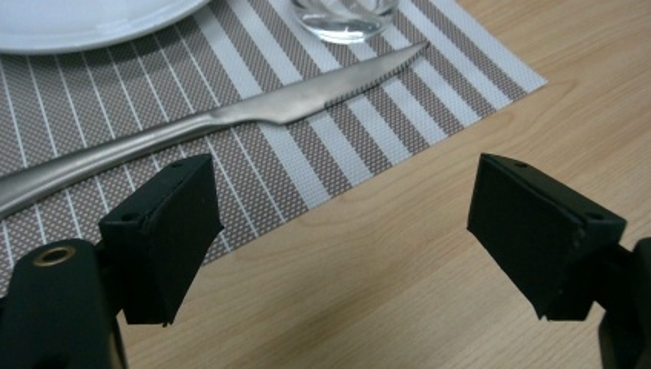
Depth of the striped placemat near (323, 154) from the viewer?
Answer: 15.9 centimeters
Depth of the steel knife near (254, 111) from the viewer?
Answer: 16.1 centimeters
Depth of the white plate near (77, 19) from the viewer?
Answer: 18.5 centimeters
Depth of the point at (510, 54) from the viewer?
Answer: 19.3 centimeters
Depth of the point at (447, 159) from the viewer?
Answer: 16.1 centimeters
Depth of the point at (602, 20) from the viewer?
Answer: 21.1 centimeters
